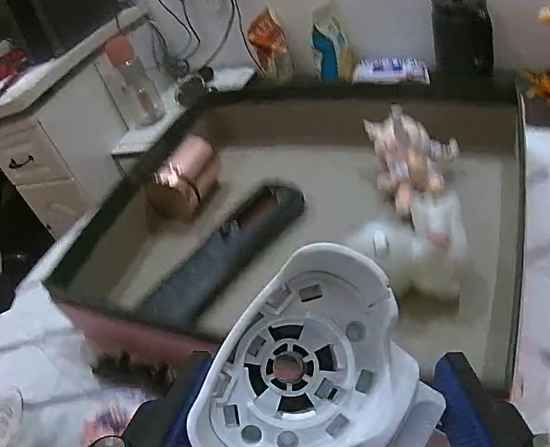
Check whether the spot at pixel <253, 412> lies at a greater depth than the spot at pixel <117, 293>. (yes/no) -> no
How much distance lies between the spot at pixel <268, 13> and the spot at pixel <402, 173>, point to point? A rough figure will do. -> 97 cm
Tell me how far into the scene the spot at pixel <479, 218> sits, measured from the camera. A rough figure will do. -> 27 cm
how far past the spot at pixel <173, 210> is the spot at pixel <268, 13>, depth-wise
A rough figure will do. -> 74 cm
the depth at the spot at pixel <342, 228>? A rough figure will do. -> 30 cm
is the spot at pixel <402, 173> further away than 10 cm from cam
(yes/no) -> yes
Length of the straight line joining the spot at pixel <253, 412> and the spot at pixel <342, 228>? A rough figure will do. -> 21 cm
